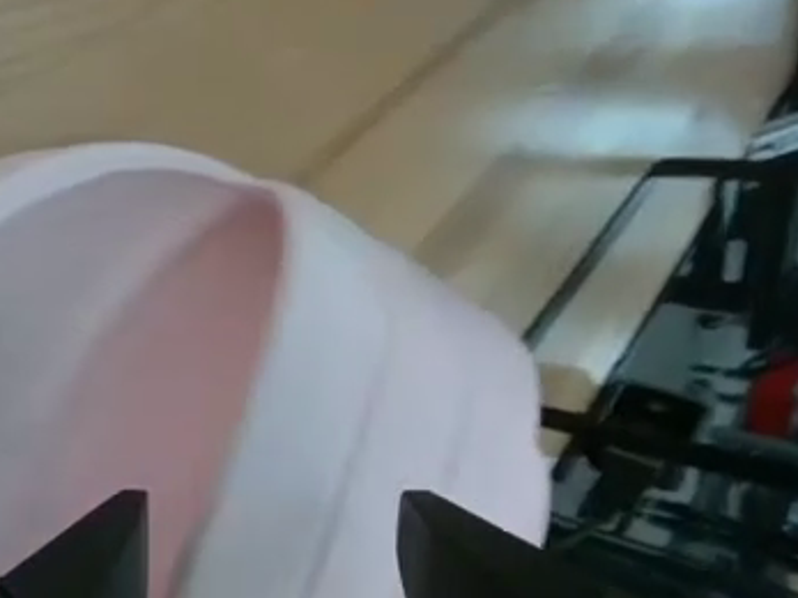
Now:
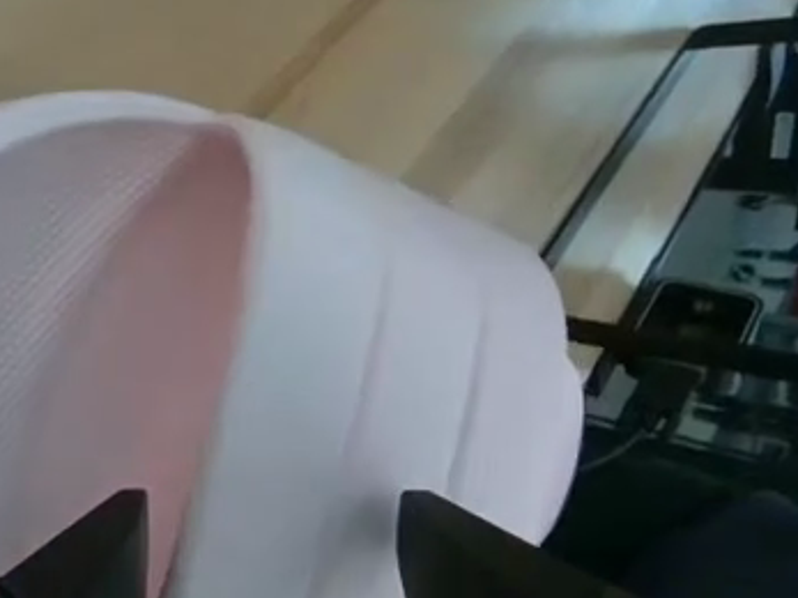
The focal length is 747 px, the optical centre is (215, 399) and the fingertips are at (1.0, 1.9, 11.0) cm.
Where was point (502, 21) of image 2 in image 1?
[492, 136]
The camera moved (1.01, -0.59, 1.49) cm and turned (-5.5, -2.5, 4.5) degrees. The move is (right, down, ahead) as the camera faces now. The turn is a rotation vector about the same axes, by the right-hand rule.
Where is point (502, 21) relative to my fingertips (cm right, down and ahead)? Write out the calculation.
Same point in image 1: (492, 136)
Lens distortion: small, but the point shifts too little to triangulate reliably
Estimated depth: about 22.1 cm
Right of the camera: about 8.6 cm
Down from the camera: about -11.3 cm
Offset = (right, down, depth) - fingertips = (8.6, -11.3, 22.1) - (1.0, 1.9, 11.0) = (7.6, -13.2, 11.1) cm
Between the fingers? no
